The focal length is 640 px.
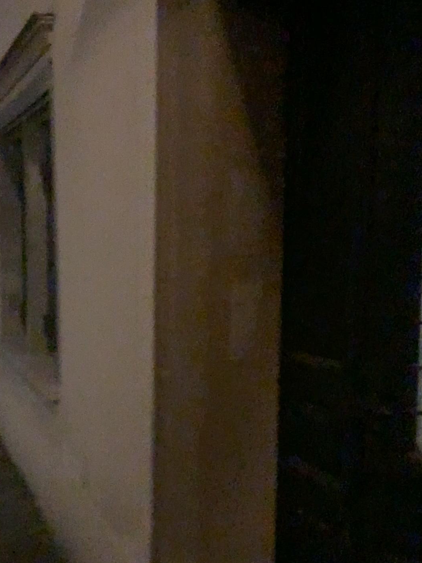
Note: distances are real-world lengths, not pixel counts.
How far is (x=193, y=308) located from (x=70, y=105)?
1352 mm

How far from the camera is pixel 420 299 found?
1.38 meters

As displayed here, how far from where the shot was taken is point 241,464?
5.65 ft

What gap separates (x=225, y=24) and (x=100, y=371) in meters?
1.20

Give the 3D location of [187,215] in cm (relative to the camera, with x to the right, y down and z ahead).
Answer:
(-6, -17, 167)

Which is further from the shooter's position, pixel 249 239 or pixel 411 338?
pixel 249 239

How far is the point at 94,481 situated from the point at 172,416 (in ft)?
2.05

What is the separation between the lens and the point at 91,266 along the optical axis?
238 centimetres

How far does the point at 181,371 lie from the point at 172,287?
23cm

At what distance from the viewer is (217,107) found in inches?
62.4

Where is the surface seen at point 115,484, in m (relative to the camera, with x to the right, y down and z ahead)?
(-0.32, 0.68, 2.14)

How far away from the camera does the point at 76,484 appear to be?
8.75ft

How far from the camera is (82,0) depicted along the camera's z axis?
239 centimetres

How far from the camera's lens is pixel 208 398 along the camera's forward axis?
64.7 inches

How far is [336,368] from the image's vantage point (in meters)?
1.56

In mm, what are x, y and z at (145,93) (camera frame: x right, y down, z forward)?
(-193, -553, 1878)

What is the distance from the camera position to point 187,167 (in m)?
1.66

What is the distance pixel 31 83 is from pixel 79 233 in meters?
1.12

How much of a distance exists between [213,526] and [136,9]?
151 cm
